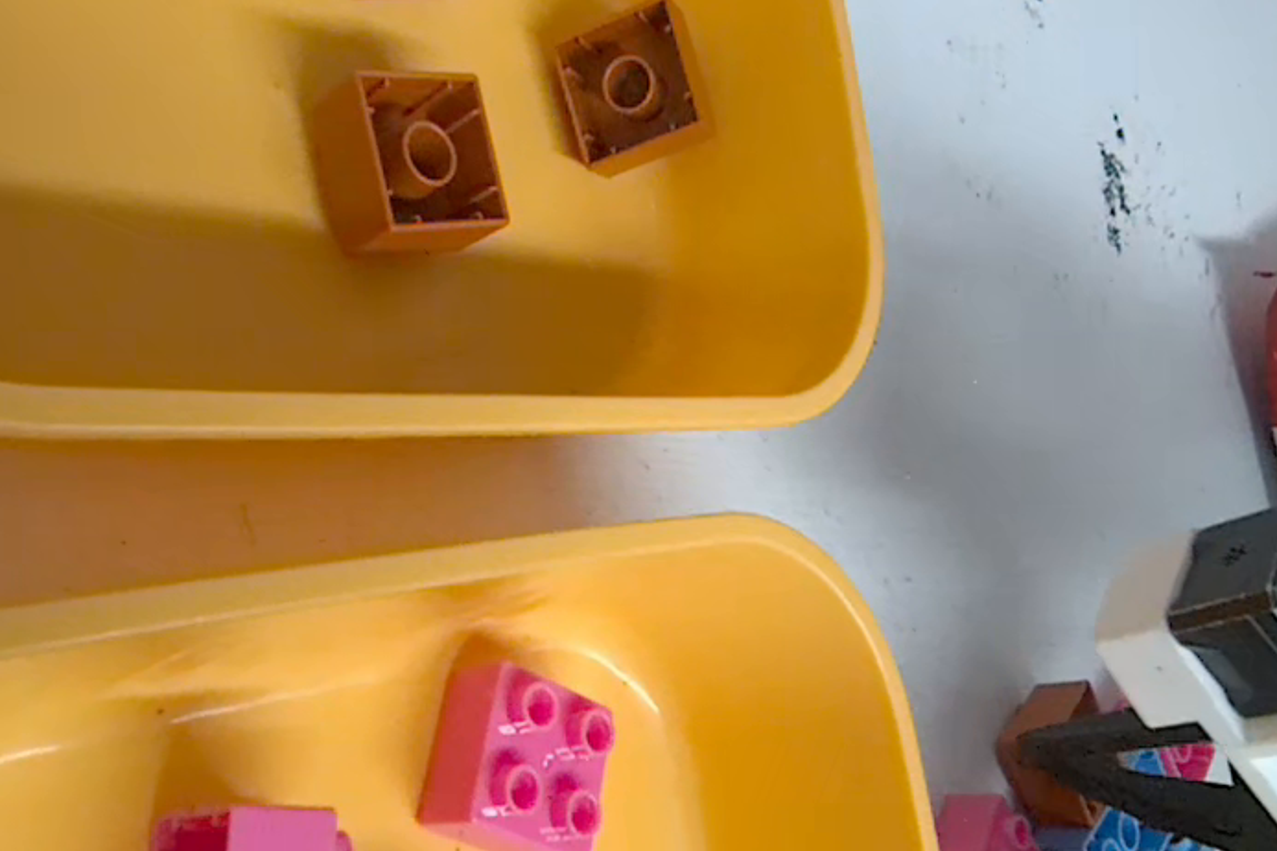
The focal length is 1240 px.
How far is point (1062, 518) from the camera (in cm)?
46.3
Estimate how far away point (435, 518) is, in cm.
27.5
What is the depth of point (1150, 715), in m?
0.273
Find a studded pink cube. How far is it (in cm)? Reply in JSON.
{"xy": [516, 781], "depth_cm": 25.0}
